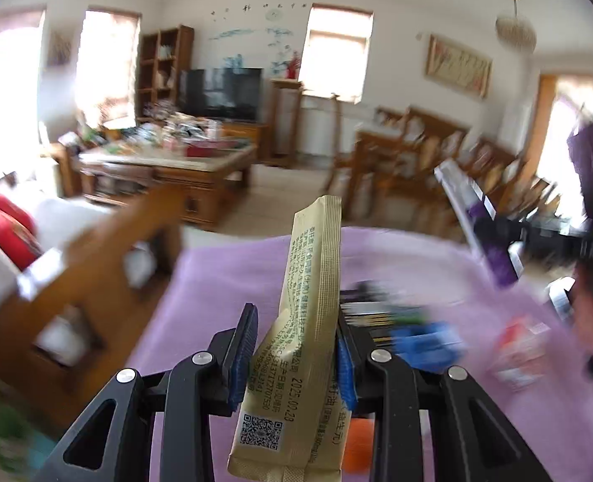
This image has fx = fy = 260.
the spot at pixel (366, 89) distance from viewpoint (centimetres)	301.5
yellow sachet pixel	(297, 343)
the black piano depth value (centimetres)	Black piano not visible
